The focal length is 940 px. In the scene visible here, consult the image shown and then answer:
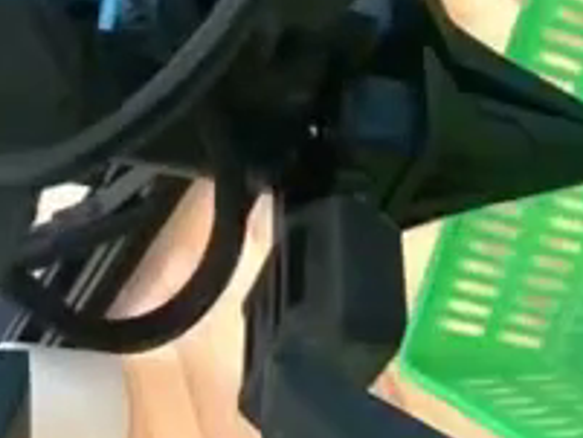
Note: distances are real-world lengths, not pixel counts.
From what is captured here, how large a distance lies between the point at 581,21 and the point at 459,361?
11.5cm

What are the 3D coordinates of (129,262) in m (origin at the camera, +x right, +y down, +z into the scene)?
(-0.107, 0.028, 0.613)

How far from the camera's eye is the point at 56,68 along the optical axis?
155mm

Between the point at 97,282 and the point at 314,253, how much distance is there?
0.45m

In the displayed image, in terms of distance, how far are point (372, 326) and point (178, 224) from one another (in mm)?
405

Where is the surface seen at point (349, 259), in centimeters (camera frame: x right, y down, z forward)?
(1.0, 0.8, 19.3)

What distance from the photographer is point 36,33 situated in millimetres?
151

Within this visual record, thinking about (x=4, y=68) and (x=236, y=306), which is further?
(x=236, y=306)

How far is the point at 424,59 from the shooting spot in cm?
23.3

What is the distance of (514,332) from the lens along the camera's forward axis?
346 millimetres

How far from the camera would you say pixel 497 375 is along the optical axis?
33.3 centimetres

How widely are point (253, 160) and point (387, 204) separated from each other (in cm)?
3.3

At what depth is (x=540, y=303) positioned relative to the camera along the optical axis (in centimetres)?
34.8

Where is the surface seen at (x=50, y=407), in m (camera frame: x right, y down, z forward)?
(-0.145, 0.115, 0.555)

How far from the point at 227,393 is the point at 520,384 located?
0.690ft

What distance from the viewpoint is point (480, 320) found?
1.114 feet

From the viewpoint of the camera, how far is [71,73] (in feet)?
0.52

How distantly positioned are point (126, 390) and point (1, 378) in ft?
1.70

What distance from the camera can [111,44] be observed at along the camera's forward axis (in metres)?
0.17
